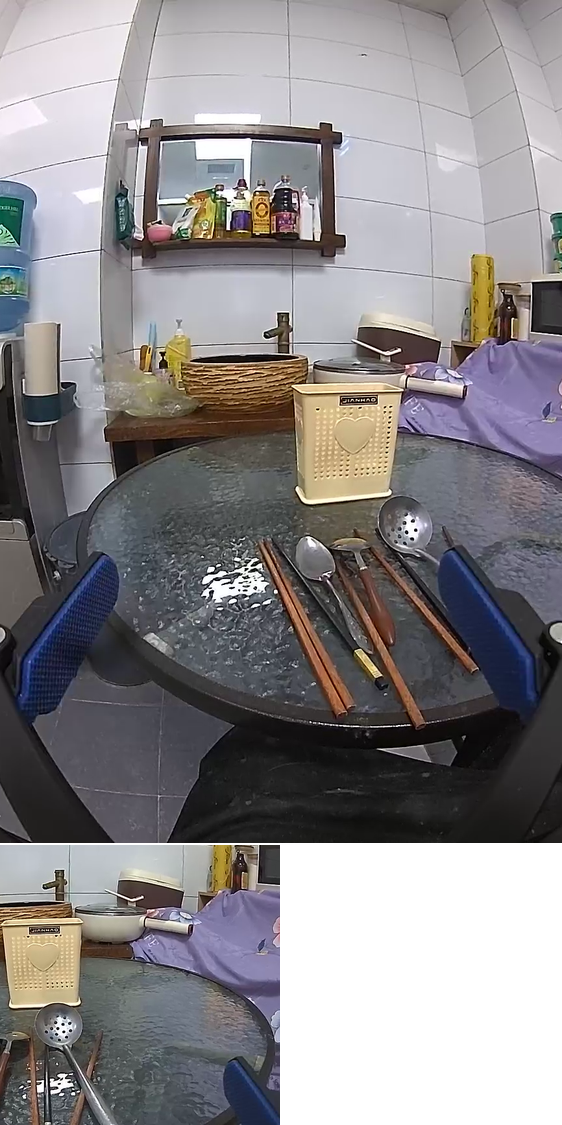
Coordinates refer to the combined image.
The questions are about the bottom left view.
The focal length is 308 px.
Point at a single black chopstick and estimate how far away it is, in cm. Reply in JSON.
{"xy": [47, 1096], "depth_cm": 31.5}
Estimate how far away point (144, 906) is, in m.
1.325
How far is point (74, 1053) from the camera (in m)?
0.415
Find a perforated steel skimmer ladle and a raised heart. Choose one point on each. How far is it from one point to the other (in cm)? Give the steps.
Perforated steel skimmer ladle: pixel (59, 1025), depth ≈ 43.6 cm
Raised heart: pixel (42, 963), depth ≈ 54.8 cm
Gap across the image ≈ 10.2 cm
Depth gap = 54.8 - 43.6 = 11.2 cm
Distance = √(gap across the image² + depth gap²) = √(10.2² + 11.2²) = 15.1 cm
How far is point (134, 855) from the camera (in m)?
1.500
